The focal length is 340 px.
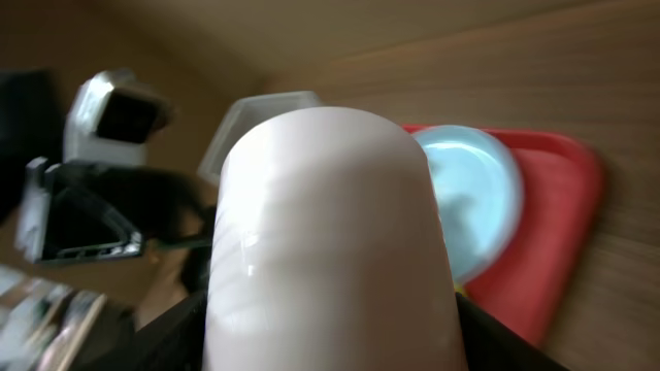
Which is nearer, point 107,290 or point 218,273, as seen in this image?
point 218,273

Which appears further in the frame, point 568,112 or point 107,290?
point 107,290

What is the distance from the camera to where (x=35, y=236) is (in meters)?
0.205

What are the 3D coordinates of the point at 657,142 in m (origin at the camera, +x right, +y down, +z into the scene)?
(0.249, -0.032, 0.249)

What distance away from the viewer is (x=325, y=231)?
0.231ft

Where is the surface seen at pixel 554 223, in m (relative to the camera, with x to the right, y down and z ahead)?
(0.187, 0.032, 0.273)

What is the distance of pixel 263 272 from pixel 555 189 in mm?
299

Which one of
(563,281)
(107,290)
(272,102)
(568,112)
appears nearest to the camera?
(563,281)

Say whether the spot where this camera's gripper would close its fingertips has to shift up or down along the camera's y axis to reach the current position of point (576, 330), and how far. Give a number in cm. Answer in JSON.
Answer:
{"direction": "down", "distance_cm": 7.0}

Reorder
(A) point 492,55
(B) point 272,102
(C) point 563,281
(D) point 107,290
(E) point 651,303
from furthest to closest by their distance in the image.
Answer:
(D) point 107,290
(B) point 272,102
(A) point 492,55
(C) point 563,281
(E) point 651,303

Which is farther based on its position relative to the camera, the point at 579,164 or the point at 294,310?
the point at 579,164

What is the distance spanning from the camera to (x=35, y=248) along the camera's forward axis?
0.667 feet

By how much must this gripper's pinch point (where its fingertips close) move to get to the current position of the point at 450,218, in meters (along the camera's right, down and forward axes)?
(0.126, 0.000, 0.246)

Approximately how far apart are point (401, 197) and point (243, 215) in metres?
0.038

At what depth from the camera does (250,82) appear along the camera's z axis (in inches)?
40.64

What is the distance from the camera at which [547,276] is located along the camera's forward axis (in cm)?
26.1

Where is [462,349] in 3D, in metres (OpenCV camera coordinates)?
(0.031, 0.038, 0.077)

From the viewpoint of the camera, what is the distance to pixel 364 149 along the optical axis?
3.15 inches

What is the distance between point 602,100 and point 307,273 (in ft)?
1.124

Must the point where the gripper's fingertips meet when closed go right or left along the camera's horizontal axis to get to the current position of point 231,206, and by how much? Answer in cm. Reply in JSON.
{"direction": "left", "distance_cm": 2.4}

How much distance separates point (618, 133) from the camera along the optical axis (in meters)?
0.270

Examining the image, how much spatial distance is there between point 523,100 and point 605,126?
83 millimetres

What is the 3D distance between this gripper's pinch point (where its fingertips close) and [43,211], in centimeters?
20.5

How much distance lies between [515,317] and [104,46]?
3.307ft

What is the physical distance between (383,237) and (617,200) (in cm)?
27.5

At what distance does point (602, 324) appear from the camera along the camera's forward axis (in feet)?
0.750

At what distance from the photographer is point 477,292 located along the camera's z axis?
0.295m
